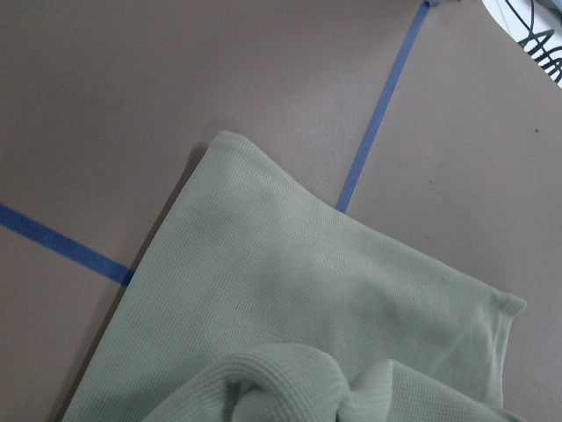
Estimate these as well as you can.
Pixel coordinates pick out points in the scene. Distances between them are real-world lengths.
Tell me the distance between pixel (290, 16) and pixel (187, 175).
157 millimeters
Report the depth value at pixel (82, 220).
241 millimeters
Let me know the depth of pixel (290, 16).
324 millimeters
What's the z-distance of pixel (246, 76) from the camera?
300 millimeters
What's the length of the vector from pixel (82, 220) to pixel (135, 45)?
119 millimeters
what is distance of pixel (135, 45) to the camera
268 millimeters
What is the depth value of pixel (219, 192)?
273 millimeters
